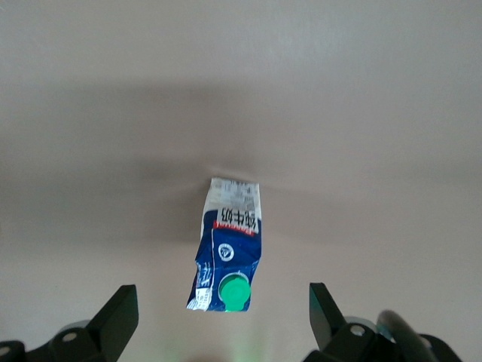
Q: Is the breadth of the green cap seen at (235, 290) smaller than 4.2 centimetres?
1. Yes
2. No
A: 1.
